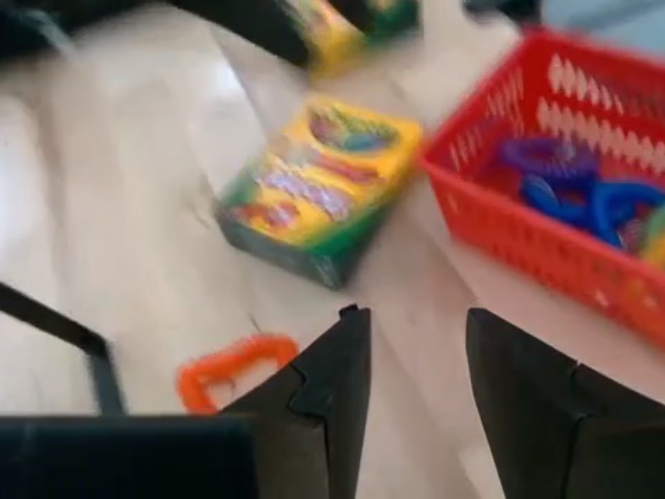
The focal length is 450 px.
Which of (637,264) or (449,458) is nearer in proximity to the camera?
(637,264)

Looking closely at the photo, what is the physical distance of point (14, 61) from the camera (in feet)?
1.299

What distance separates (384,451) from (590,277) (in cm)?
10.6

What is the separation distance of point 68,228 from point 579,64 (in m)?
0.297

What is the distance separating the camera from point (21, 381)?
0.228m

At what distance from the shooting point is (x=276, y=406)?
6.3 centimetres

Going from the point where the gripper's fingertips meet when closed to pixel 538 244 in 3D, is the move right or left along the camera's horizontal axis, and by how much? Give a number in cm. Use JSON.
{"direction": "right", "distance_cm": 6.2}

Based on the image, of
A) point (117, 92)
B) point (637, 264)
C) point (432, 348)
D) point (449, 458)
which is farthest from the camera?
point (117, 92)

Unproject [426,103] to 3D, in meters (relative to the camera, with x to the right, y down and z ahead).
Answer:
(0.060, -0.093, 0.281)

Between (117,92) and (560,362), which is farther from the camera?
(117,92)

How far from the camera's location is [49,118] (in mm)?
346

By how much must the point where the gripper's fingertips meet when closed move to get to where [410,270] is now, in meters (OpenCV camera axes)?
(0.017, -0.010, 0.109)

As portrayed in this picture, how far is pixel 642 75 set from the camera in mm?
196

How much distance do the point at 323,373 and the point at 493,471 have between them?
0.411 feet

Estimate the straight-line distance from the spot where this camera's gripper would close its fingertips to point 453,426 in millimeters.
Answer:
87

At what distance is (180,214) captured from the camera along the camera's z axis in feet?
0.879

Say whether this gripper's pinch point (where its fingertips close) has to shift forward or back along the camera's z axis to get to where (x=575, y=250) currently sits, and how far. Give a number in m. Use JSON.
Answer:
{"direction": "forward", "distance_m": 0.050}

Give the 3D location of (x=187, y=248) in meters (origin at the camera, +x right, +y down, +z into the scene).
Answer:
(-0.078, 0.000, 0.252)

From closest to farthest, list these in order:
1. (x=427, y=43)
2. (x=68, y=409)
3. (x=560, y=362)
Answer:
(x=560, y=362) → (x=68, y=409) → (x=427, y=43)

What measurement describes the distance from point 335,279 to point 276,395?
14.4 cm

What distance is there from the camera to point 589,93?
21.7 cm

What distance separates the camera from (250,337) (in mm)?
214

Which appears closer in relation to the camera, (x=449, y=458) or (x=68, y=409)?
(x=449, y=458)

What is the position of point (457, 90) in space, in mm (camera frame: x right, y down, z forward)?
(81, -102, 282)

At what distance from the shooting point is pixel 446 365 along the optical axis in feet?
0.613

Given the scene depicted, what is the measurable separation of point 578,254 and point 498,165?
87mm
